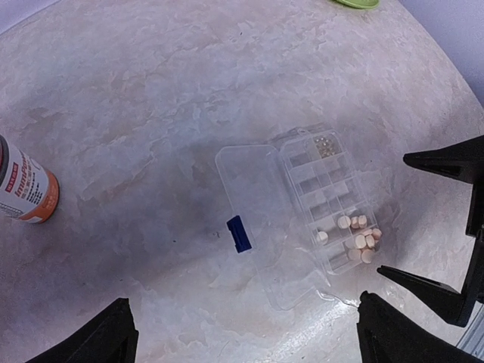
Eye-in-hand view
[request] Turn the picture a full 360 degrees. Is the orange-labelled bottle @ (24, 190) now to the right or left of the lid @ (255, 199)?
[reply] Left
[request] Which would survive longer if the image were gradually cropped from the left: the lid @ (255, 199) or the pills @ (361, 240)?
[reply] The pills
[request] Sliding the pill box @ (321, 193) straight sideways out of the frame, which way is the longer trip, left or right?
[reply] Left
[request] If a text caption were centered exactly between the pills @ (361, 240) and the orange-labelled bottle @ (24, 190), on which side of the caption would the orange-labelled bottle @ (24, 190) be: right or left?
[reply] Left
